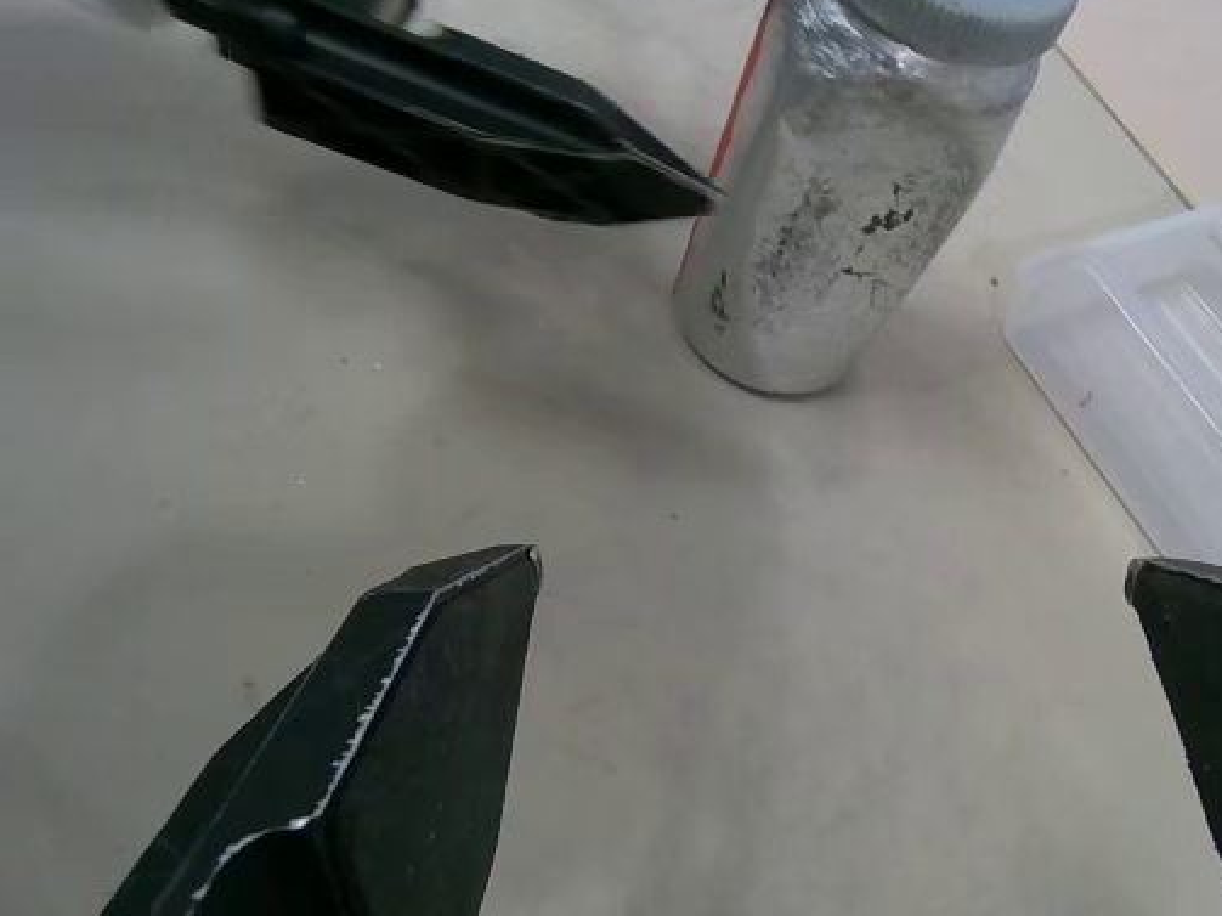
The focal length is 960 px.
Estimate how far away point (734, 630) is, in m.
0.210
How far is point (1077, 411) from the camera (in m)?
0.269
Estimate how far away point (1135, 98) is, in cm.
37.0
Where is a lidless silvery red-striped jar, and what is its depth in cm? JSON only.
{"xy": [909, 25], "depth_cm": 16.4}
